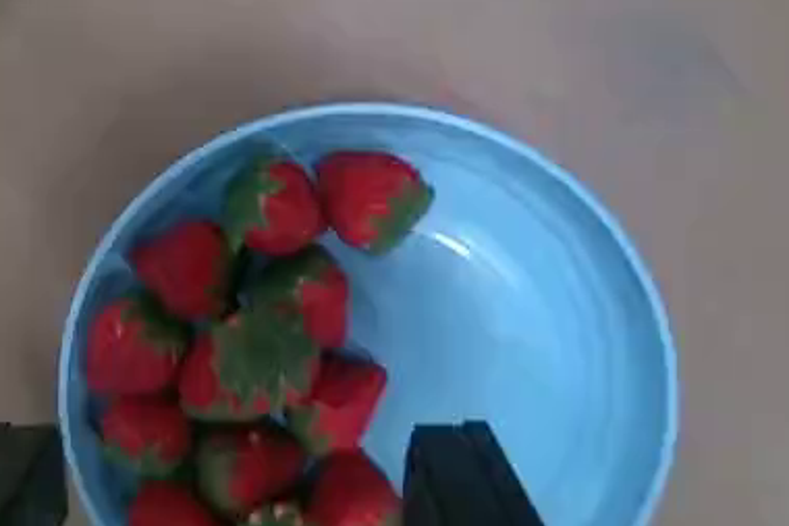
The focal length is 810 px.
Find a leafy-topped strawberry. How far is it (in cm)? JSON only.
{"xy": [270, 206], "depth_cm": 23.8}
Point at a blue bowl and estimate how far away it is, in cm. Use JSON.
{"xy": [515, 314], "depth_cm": 27.1}
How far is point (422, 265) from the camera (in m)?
0.27
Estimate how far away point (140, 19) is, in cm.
26.5
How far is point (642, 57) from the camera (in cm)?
25.8
